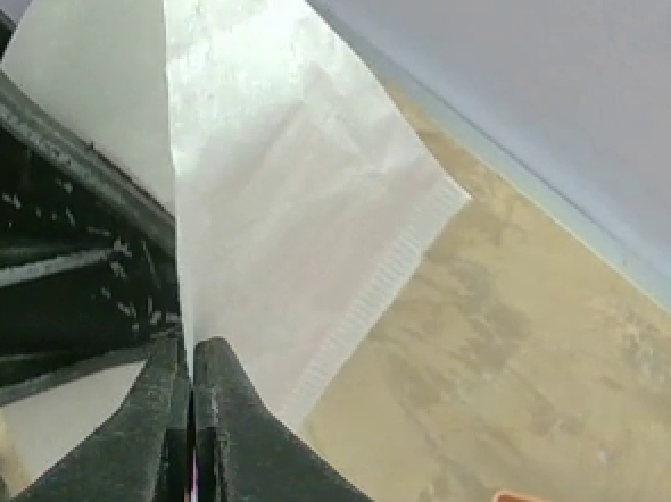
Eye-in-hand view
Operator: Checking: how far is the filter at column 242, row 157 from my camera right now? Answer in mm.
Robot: About 149 millimetres.
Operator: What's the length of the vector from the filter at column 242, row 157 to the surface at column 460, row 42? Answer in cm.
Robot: About 55.4 centimetres.
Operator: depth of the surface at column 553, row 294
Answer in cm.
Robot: About 59.5 centimetres.
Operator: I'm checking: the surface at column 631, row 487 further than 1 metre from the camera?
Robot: No.
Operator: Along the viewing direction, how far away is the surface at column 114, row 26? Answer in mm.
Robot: About 145 millimetres.
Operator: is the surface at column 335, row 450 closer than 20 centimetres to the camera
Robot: No.
